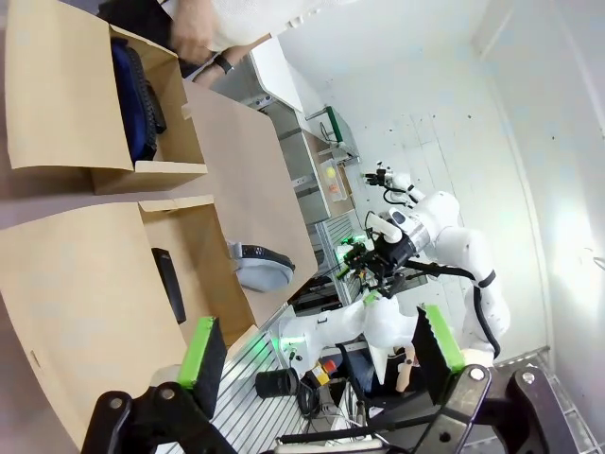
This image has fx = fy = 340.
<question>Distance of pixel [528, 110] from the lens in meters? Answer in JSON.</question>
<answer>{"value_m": 2.40}</answer>
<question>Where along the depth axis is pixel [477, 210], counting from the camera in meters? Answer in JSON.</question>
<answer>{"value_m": 3.15}</answer>
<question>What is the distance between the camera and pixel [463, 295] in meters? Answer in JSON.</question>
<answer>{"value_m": 3.33}</answer>
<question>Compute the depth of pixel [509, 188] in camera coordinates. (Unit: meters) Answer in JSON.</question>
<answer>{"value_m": 3.03}</answer>
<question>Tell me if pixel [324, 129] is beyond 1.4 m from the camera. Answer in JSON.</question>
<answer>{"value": true}</answer>
